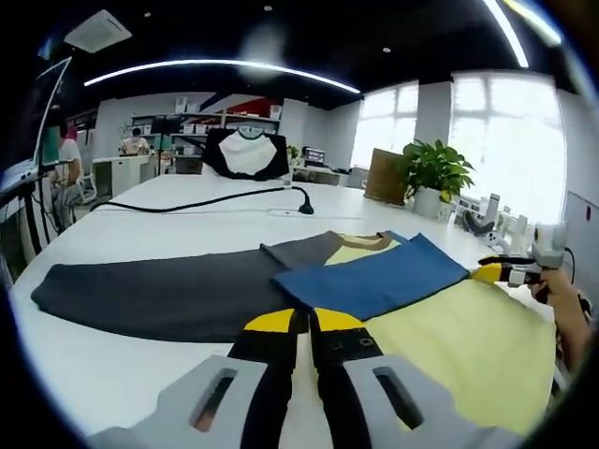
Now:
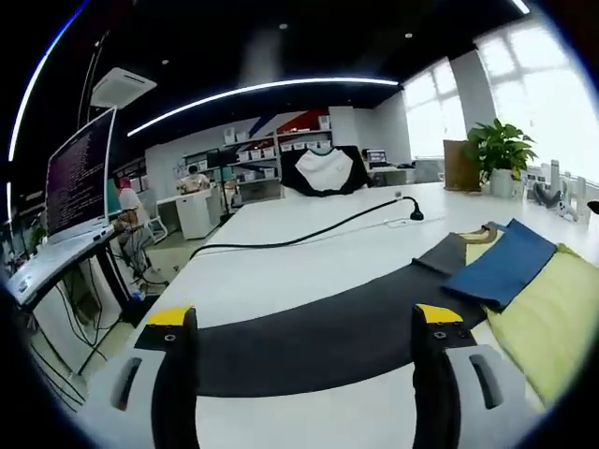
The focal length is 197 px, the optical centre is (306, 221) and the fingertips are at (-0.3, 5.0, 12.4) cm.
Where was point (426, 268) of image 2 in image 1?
[269, 257]
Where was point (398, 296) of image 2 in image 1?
[219, 274]
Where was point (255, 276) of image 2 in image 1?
[123, 232]
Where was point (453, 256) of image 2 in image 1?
[312, 253]
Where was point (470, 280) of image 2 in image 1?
[314, 281]
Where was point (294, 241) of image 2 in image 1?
[171, 209]
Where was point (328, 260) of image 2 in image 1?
[187, 230]
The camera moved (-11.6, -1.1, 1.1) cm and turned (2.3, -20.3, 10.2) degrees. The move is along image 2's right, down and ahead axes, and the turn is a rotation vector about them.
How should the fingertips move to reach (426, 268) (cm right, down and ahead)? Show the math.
In image 1: (269, 257)
Lens distortion: too large to triangulate
Estimated depth: about 23.5 cm
Right of the camera: about 16.9 cm
Down from the camera: about 6.6 cm
Offset = (right, down, depth) - fingertips = (16.9, 6.6, 23.5) - (-0.3, 5.0, 12.4) = (17.2, 1.6, 11.1) cm
Between the fingers? no
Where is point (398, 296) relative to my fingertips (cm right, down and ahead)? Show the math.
In image 1: (219, 274)
Lens distortion: too large to triangulate
Estimated depth: about 19.8 cm
Right of the camera: about 10.6 cm
Down from the camera: about 8.5 cm
Offset = (right, down, depth) - fingertips = (10.6, 8.5, 19.8) - (-0.3, 5.0, 12.4) = (10.9, 3.5, 7.4) cm
Between the fingers? no
